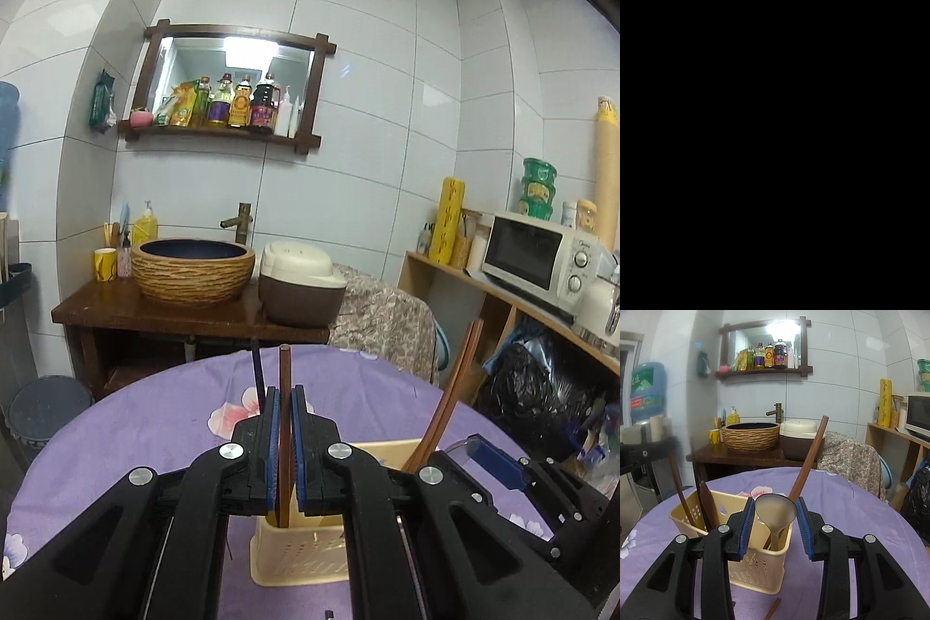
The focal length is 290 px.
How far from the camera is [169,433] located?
334 mm

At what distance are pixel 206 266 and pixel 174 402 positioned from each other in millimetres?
383

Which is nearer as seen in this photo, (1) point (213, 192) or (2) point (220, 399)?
(2) point (220, 399)

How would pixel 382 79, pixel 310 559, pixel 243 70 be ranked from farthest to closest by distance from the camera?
pixel 382 79, pixel 243 70, pixel 310 559

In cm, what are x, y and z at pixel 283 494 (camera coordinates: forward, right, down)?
(12.0, -1.1, 8.8)

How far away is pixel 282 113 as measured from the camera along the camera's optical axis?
871 mm

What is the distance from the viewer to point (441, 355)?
1.081m

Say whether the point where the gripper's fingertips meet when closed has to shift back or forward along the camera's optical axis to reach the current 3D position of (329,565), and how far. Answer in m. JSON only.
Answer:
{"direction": "forward", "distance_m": 0.039}

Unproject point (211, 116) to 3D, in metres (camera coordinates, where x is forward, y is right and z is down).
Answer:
(0.815, -0.327, -0.679)

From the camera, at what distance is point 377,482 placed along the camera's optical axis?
6.2cm

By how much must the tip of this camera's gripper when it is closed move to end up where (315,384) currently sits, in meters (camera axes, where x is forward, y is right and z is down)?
(0.376, 0.023, 0.093)

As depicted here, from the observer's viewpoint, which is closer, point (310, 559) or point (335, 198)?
point (310, 559)

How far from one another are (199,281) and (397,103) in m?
1.117

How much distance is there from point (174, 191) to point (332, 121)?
0.670 metres

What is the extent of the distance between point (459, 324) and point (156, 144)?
56.25 inches

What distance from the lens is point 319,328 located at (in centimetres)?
78.4

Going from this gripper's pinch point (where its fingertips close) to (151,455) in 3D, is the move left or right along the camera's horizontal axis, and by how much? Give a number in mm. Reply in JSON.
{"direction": "left", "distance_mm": 182}

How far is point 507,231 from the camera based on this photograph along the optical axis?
833mm

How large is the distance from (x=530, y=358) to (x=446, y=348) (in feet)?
1.510

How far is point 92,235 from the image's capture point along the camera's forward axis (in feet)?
2.553

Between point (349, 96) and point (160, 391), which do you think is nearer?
point (160, 391)

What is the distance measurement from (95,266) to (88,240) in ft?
0.325

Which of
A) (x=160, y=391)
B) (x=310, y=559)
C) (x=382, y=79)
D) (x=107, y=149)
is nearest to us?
(x=310, y=559)

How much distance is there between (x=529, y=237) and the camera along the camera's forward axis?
0.741 meters

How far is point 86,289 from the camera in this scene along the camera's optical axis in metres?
0.729

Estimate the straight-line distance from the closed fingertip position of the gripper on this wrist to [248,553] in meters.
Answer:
0.220

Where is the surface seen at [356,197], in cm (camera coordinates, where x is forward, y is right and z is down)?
(113.9, 19.7, -46.2)
